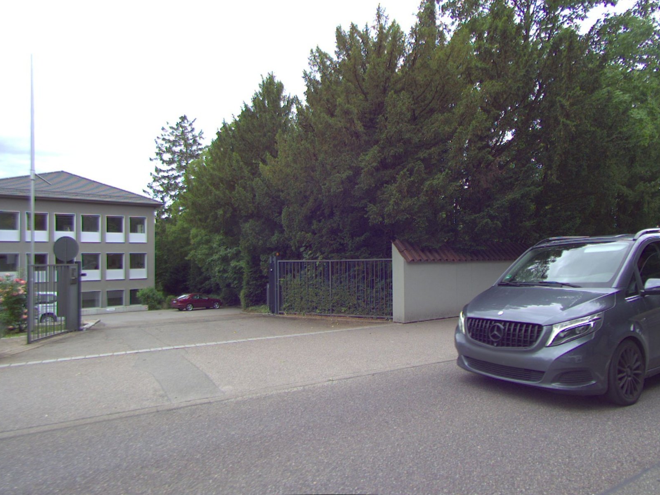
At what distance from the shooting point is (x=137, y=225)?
140 feet

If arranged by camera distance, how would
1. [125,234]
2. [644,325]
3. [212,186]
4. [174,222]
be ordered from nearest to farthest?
[644,325]
[212,186]
[125,234]
[174,222]

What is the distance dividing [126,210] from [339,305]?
36.7 m

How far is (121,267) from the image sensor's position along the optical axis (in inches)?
1612

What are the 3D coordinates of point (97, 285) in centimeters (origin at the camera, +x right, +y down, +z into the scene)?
(-2251, 356, 3964)

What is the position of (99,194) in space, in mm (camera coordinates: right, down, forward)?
(-22258, -4941, 39630)

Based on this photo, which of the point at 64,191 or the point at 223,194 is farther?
the point at 64,191

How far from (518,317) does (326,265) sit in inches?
288

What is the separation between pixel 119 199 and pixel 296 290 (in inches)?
1370

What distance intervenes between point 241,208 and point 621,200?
65.4 ft

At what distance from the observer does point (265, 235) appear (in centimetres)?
1479

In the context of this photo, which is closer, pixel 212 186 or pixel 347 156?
pixel 347 156

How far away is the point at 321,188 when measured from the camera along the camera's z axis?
401 inches

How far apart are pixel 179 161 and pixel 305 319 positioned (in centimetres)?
5305

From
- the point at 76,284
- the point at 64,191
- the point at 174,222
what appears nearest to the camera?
the point at 76,284

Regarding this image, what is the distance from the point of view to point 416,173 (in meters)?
9.75

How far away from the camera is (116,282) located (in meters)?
40.6

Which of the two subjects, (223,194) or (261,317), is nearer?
(261,317)

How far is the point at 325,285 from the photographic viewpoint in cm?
1179

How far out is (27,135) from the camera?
35.3ft

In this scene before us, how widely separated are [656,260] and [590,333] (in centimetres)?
229

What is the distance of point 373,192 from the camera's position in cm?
1009

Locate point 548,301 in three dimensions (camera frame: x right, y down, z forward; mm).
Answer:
(2622, 621, 4836)
